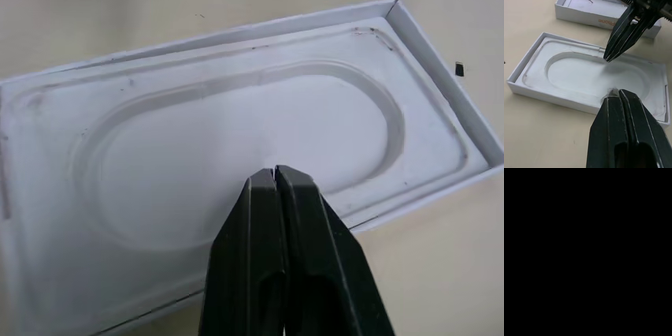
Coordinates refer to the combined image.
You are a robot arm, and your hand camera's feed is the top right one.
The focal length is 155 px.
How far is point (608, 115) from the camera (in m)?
0.07
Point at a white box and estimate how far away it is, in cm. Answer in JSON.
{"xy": [555, 97], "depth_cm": 17.1}
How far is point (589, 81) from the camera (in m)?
0.20
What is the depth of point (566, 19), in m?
0.28
